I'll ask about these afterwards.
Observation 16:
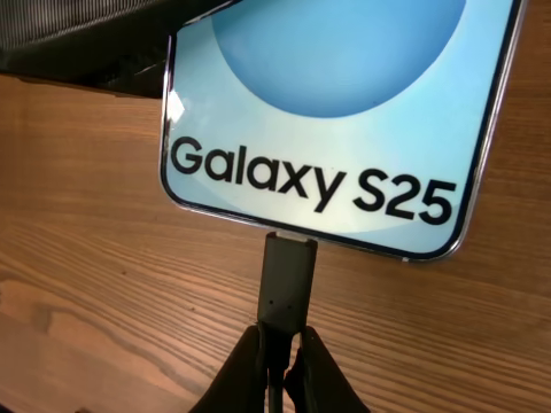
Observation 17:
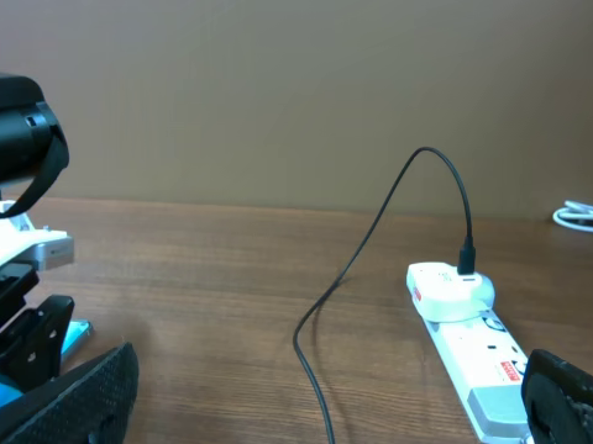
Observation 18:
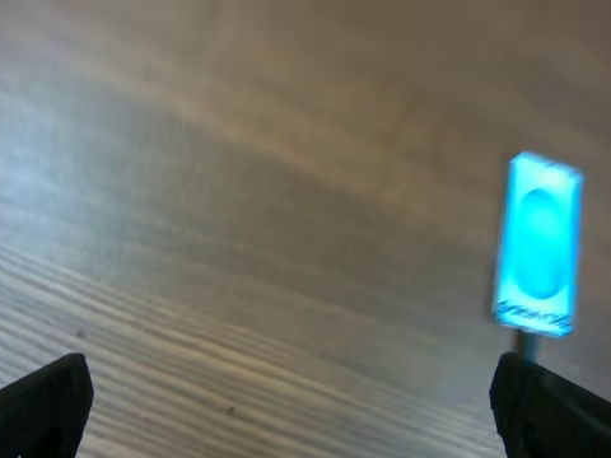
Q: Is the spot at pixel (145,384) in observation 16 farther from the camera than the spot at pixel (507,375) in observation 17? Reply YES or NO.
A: YES.
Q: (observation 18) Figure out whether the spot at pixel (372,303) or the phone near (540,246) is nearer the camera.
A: The spot at pixel (372,303).
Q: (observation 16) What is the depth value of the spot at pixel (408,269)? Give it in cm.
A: 29.0 centimetres.
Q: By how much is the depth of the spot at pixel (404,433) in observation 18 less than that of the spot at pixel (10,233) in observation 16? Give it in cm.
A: 25.3 centimetres.
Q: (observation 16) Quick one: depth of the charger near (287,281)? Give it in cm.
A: 8.4 centimetres.
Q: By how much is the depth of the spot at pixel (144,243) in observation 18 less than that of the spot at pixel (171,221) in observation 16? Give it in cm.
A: 13.8 centimetres.
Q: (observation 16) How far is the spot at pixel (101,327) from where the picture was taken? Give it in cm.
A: 45.5 centimetres.
